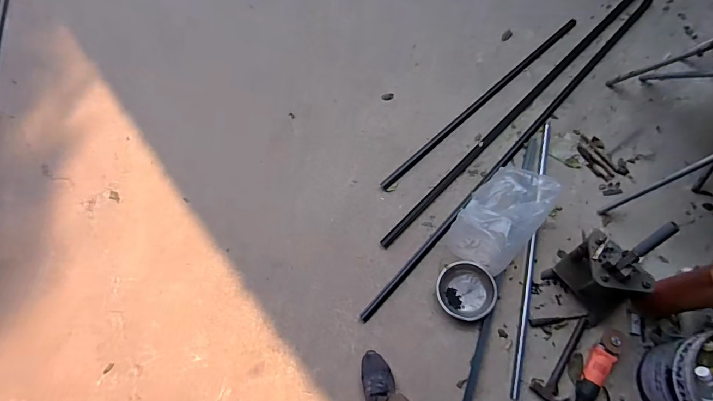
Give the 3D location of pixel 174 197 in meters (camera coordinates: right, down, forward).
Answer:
(-0.759, -0.013, 1.650)

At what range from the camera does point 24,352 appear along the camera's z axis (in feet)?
4.628

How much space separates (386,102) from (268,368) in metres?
1.182

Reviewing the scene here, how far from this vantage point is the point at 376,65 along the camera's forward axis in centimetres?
185.7

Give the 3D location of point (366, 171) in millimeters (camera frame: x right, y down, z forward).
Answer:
(43, -122, 1648)

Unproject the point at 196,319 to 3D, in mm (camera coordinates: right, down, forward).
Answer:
(-583, 436, 1452)

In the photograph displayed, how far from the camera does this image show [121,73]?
2.023m

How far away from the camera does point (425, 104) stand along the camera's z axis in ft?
5.700

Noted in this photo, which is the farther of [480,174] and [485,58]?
[485,58]

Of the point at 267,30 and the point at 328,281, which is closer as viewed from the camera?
the point at 328,281

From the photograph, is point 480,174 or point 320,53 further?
point 320,53

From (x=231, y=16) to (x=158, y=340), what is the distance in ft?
5.365

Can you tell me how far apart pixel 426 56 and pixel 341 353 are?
133.5cm

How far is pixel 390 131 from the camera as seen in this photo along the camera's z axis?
5.583 ft

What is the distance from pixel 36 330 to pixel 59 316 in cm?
8.1

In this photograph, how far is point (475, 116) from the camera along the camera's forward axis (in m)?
1.654

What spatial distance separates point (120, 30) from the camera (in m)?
2.035

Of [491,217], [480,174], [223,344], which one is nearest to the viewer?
[491,217]

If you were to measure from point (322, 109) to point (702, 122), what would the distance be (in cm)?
161.5

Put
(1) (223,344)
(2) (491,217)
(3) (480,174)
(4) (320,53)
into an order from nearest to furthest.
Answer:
(2) (491,217), (1) (223,344), (3) (480,174), (4) (320,53)

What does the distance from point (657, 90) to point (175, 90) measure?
88.01 inches

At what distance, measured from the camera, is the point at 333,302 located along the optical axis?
146.4 cm

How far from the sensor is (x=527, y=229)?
4.500ft
